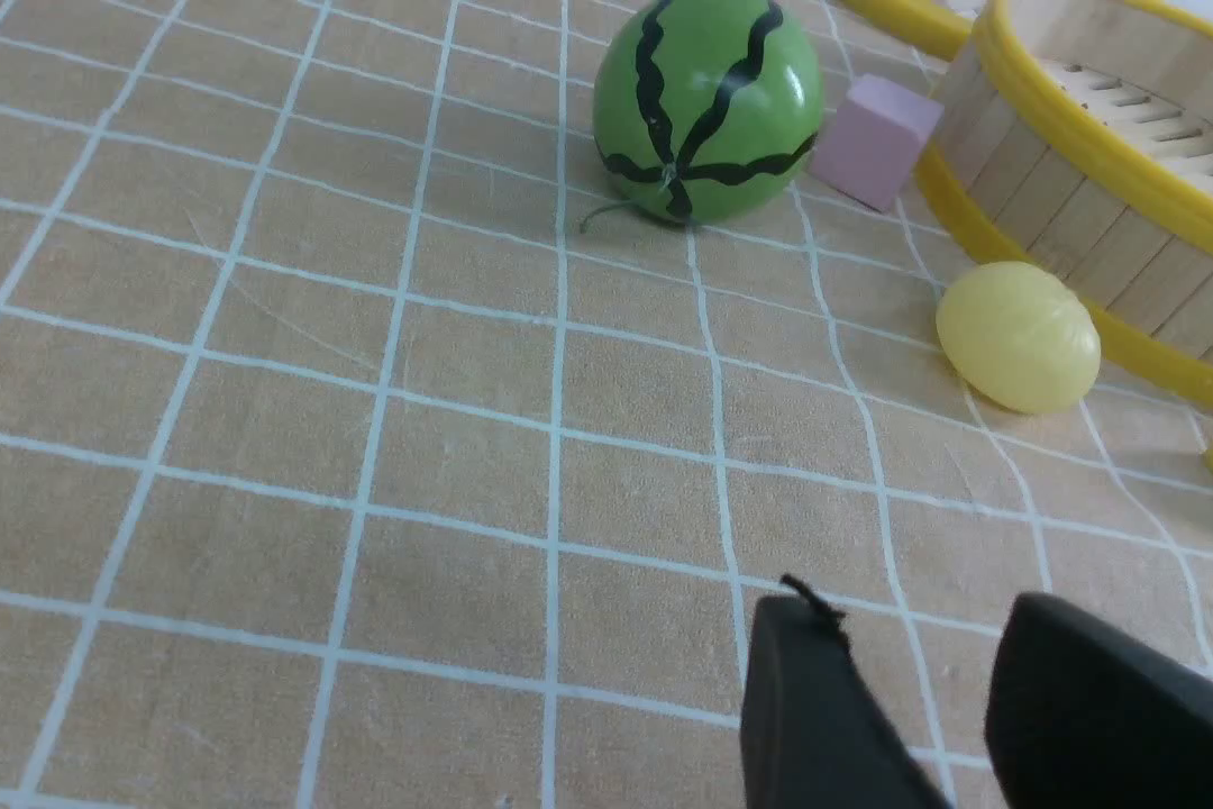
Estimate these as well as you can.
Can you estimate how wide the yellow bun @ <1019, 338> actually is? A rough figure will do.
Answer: 5 cm
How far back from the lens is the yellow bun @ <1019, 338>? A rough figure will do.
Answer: 33 cm
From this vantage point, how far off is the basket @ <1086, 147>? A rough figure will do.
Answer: 36 cm
